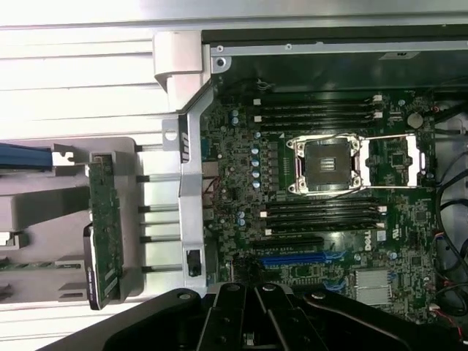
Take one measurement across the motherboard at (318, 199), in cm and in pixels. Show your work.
True size ≈ 24.1 cm
Endpoints: (318, 93), (318, 284)
Size in pixels = 284 - 93 = 191 px
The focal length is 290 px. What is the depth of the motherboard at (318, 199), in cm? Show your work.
Depth = focal length * true size / size in pixels = 290 * 24.1 / 191 = 36.6 cm
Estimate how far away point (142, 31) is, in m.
0.368
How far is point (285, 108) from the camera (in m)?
0.354
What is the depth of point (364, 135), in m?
0.359
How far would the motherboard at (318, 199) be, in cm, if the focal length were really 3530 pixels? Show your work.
Depth = focal length * true size / size in pixels = 3530 * 24.1 / 191 = 445.4 cm
